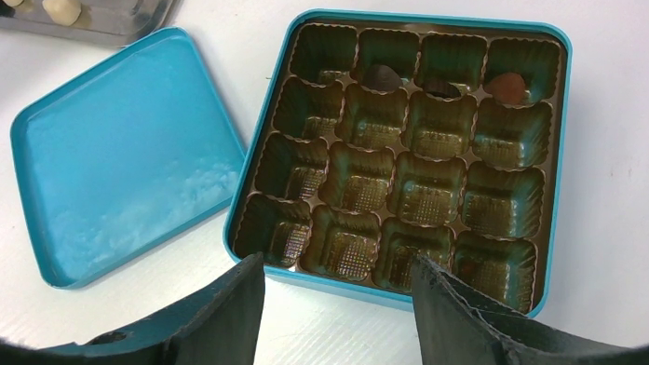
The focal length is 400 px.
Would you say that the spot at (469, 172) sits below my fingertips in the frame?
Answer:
No.
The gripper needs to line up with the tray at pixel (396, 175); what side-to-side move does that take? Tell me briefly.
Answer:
38 millimeters to the right.
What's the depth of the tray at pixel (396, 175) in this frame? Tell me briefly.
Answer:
It's roughly 267 millimeters from the lens.
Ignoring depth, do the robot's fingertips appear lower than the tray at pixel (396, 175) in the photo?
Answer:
Yes.
